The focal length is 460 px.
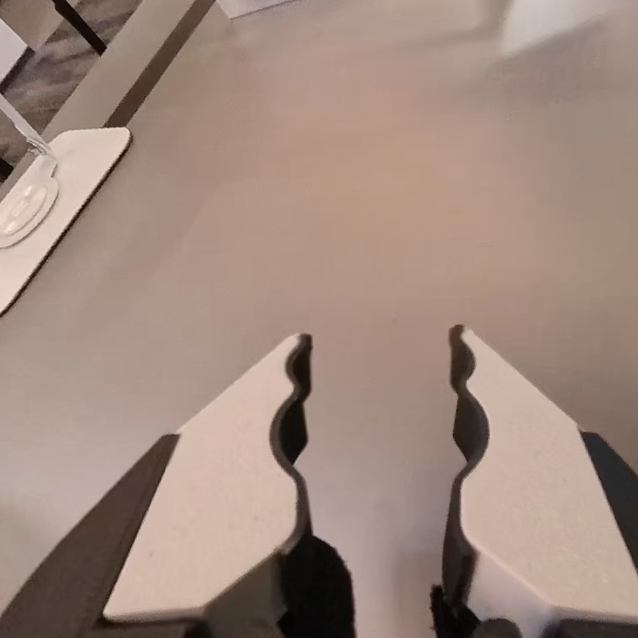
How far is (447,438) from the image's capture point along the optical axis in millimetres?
178

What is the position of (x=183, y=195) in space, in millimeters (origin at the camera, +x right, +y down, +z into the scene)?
(-102, -92, 393)

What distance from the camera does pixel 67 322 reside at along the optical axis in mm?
377

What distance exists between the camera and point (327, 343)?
239 millimetres

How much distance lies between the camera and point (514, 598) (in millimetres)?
57

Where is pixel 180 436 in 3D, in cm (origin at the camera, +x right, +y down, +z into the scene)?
(-2.7, 2.4, 9.4)

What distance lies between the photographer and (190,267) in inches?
13.21

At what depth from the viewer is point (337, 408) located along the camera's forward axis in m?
0.214

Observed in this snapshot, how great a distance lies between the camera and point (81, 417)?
0.308 m

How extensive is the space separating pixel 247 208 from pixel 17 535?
0.245m

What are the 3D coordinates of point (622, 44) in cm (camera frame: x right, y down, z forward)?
(16.1, -14.3, 24.6)

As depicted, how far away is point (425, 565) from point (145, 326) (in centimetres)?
24.3

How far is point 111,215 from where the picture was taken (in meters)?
0.435

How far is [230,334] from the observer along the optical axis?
0.280 m
